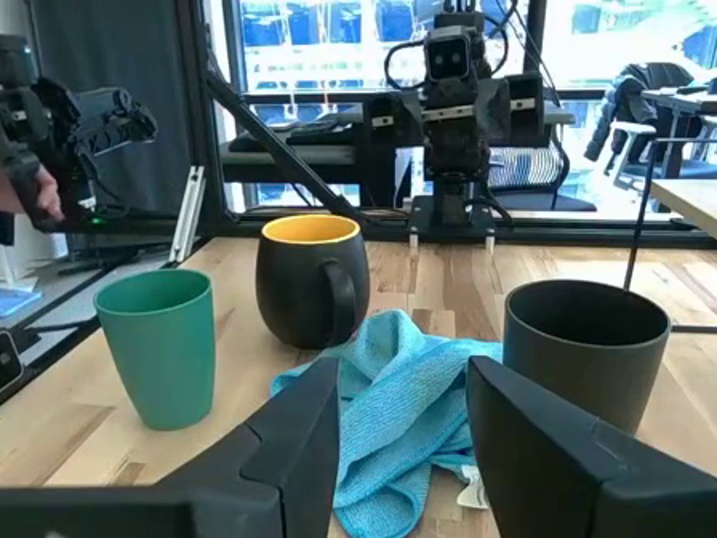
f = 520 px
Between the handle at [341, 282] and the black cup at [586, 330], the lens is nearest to the black cup.
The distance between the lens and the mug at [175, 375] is 35.4 cm.
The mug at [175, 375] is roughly 6.7 cm across.
